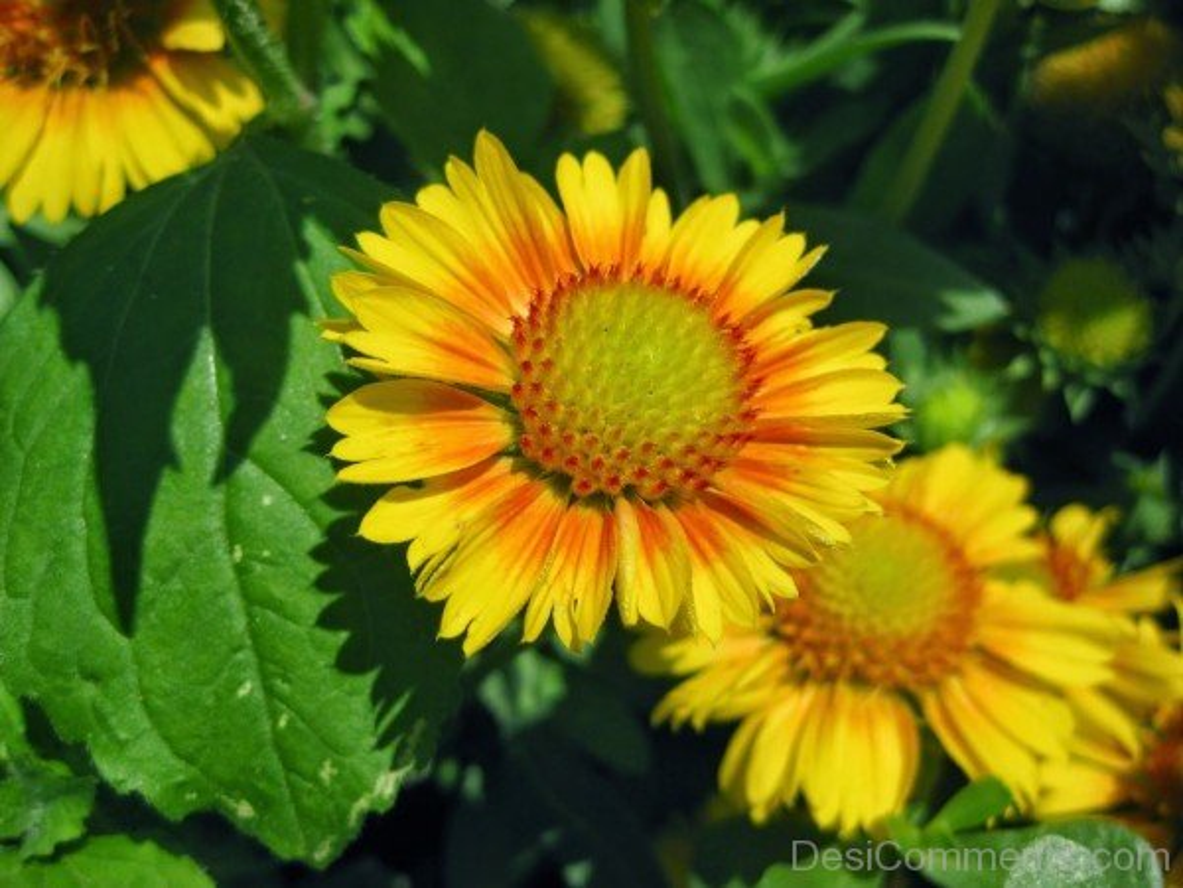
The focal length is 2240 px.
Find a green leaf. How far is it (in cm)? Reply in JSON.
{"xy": [892, 275], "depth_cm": 31.4}
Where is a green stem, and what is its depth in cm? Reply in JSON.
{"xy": [846, 52], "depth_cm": 33.5}
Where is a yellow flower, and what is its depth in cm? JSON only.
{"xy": [600, 399], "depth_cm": 26.5}
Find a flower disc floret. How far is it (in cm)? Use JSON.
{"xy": [629, 389], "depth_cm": 26.6}
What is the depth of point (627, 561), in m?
0.253
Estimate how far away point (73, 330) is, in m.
0.266
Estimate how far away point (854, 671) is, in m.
0.302
